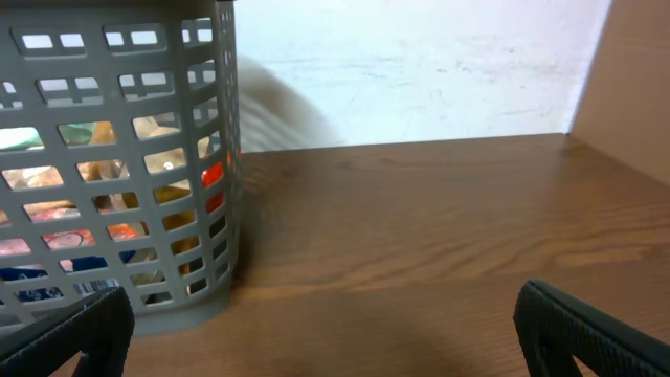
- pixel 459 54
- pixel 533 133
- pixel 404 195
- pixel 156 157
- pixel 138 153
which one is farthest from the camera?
pixel 533 133

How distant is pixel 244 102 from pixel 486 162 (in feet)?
1.370

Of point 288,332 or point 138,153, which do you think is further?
point 288,332

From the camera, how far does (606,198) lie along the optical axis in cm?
46.2

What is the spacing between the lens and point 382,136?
635 mm

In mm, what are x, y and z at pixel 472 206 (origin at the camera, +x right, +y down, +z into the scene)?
(187, 26, 449)

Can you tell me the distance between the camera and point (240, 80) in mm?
557

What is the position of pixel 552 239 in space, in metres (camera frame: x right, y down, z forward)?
(0.253, 0.060, 0.387)

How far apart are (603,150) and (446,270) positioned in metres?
0.464

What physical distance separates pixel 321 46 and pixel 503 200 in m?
0.359

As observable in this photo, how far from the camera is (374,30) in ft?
1.780

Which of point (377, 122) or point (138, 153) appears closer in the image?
point (138, 153)

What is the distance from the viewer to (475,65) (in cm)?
58.8

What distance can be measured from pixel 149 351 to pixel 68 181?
16.1 centimetres

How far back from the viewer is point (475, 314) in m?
0.299

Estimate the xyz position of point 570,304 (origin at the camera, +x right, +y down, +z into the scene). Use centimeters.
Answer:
(5.3, 2.6, 7.5)

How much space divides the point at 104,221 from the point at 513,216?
16.99 inches

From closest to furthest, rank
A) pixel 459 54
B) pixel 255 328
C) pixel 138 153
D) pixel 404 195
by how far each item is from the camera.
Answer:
pixel 138 153
pixel 255 328
pixel 404 195
pixel 459 54

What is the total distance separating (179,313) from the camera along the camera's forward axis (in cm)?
27.6

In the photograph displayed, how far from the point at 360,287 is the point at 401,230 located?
104mm

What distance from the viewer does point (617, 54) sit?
559 millimetres

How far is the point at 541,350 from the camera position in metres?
0.084

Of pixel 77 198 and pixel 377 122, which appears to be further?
pixel 377 122
